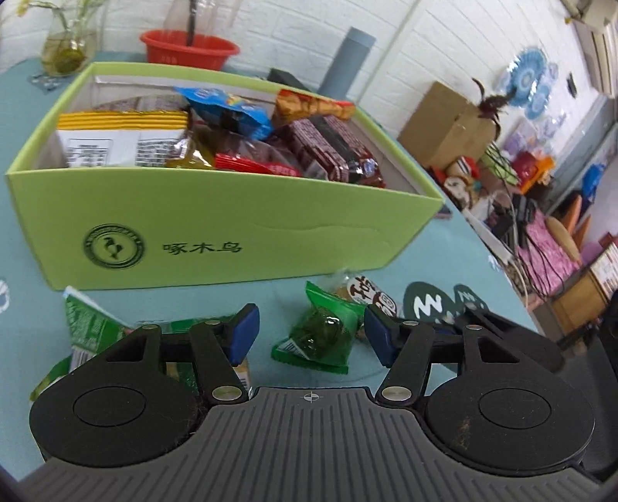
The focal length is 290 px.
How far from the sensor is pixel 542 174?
4.347 ft

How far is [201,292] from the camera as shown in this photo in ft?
0.575

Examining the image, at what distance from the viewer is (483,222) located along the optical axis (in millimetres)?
684

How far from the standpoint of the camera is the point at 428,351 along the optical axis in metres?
0.080

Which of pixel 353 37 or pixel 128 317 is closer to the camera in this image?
pixel 128 317

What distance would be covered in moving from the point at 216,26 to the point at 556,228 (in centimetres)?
209.2

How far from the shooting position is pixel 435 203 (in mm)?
210

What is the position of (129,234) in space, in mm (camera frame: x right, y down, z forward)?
(-91, -3, 121)

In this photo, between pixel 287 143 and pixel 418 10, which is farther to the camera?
pixel 418 10

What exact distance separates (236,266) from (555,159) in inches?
88.38

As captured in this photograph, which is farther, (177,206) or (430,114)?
(430,114)

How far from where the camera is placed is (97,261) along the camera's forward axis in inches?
4.82

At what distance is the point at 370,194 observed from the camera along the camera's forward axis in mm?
170

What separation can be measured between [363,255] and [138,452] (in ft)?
0.685

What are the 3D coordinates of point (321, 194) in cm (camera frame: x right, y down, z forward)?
(0.3, -2.5, 15.5)

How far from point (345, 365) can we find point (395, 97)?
31.16 inches

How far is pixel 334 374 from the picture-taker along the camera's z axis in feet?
0.578
